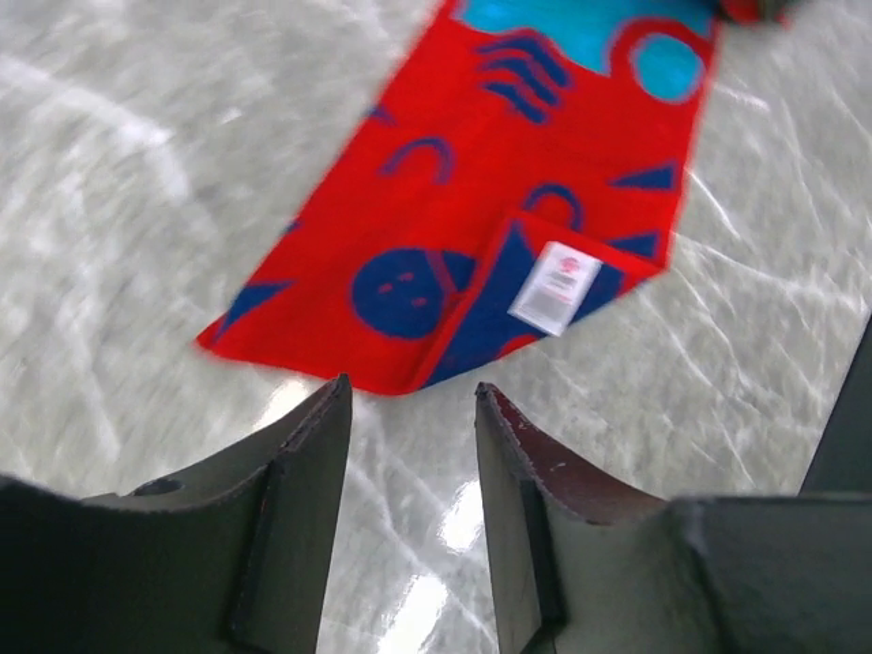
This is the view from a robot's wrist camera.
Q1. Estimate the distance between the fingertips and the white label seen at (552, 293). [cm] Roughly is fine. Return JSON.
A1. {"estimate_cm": 18}

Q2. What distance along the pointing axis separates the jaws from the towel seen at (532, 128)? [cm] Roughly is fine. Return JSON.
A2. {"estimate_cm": 22}

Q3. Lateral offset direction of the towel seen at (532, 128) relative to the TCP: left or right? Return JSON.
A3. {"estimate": "right"}

